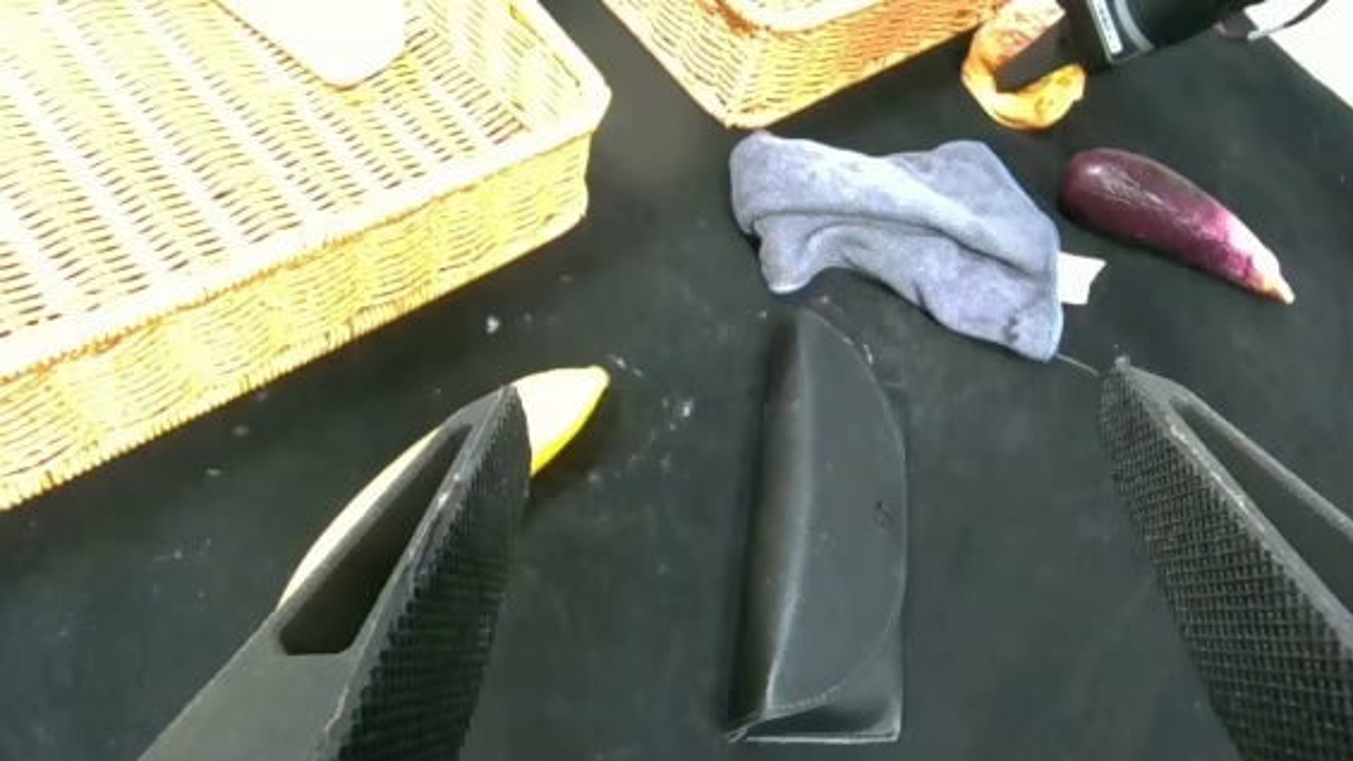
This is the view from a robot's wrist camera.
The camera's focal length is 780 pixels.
(1) I'm wondering whether the black case is less wide than 4.3 inches.
Solution: yes
(2) What is the true length of the black case, not its size in pixels?
Solution: approx. 6.5 inches
(3) What's the range from the camera to the black case?
Solution: approx. 11.6 inches
